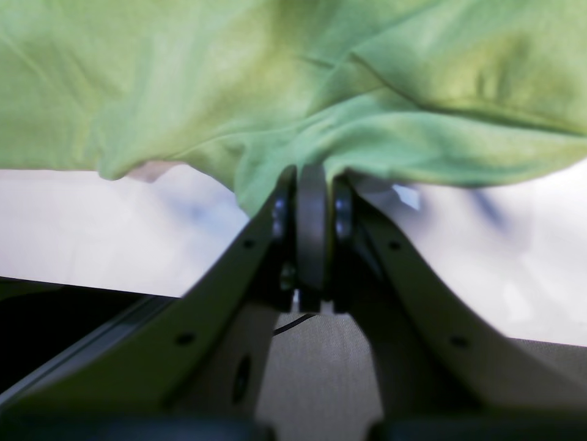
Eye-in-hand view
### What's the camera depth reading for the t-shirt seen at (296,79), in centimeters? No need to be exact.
13 cm

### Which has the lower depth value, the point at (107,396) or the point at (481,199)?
the point at (107,396)

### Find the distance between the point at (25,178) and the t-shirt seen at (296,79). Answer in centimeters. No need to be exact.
22 cm

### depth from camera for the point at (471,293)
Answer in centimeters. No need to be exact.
15 cm

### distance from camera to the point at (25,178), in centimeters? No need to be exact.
24 cm

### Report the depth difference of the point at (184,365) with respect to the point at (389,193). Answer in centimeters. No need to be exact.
-9 cm

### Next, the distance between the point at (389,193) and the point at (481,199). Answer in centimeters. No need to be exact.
4 cm

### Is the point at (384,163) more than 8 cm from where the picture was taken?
yes

